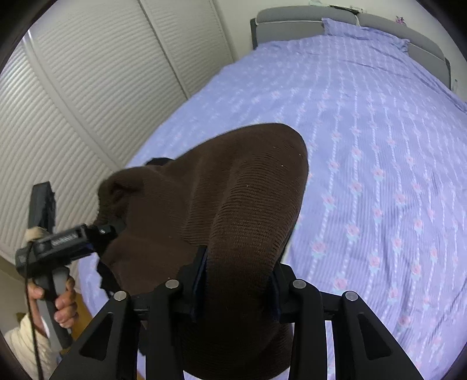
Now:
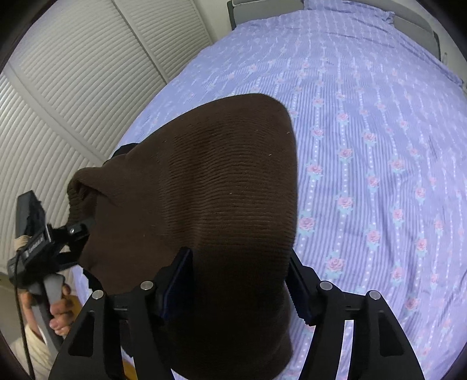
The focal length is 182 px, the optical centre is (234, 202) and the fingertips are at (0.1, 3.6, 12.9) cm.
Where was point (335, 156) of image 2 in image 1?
[347, 189]
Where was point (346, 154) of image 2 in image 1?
[356, 188]
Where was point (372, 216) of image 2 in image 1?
[375, 244]
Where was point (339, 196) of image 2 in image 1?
[349, 225]
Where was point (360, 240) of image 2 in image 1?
[363, 264]
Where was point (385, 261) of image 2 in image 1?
[383, 283]
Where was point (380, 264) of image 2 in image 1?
[379, 285]
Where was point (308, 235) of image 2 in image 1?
[319, 258]
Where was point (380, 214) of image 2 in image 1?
[382, 242]
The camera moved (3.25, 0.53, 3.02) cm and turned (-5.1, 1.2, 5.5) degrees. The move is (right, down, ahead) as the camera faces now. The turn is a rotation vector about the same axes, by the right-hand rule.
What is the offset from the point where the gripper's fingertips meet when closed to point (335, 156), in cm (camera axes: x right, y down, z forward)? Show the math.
In image 1: (347, 189)
Lens distortion: too large to triangulate
Depth by eye ≈ 24.6 cm
Right of the camera ≈ 15.7 cm
Down from the camera ≈ -7.1 cm
From the fingertips = (right, down, depth) − fingertips = (15.7, -7.1, 24.6) − (0.1, 3.6, 12.9) = (15.6, -10.7, 11.7) cm
Between the fingers? no
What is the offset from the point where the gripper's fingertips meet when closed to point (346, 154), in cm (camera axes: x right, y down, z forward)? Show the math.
In image 1: (356, 188)
Lens distortion: too large to triangulate
Depth by eye ≈ 24.1 cm
Right of the camera ≈ 17.6 cm
Down from the camera ≈ -7.5 cm
From the fingertips = (right, down, depth) − fingertips = (17.6, -7.5, 24.1) − (0.1, 3.6, 12.9) = (17.5, -11.1, 11.2) cm
Between the fingers? no
